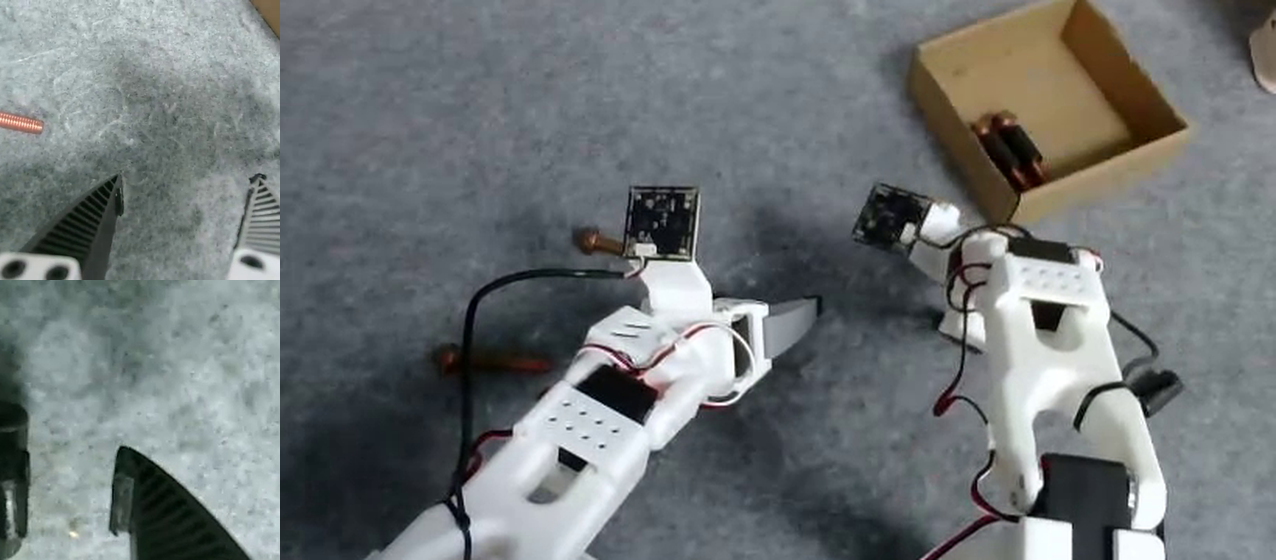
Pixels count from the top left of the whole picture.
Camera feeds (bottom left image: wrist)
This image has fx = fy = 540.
The camera depth at the spot at pixel (x=23, y=357) is 12.2 centimeters.
Seen from the camera, the spot at pixel (x=38, y=556) lies at a depth of 14.7 centimeters.
Between the spot at pixel (x=203, y=491) and the spot at pixel (x=227, y=541), the more distant from the lens is the spot at pixel (x=203, y=491).
Relative to the camera, the spot at pixel (x=126, y=342) sits at a depth of 13.0 centimeters.
The spot at pixel (x=16, y=328) is at a depth of 11.8 centimeters.
The image puts the spot at pixel (x=157, y=357) at a depth of 13.5 centimeters.
